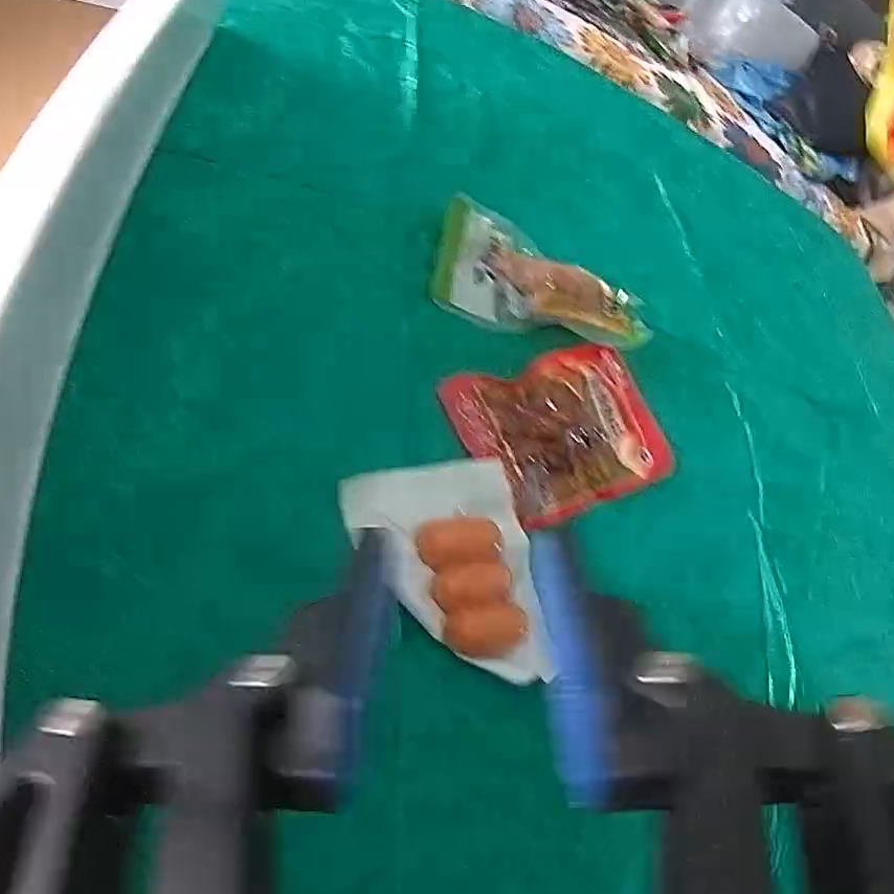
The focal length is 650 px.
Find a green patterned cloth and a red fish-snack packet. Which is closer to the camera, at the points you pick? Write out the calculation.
Green patterned cloth: pixel (263, 354), depth ≈ 25.1 cm
Red fish-snack packet: pixel (577, 439), depth ≈ 30.8 cm
Compare the depths: 25.1 < 30.8
Closer to the camera: green patterned cloth
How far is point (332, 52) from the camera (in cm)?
39.4
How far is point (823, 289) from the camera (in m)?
0.64
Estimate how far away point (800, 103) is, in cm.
121.4
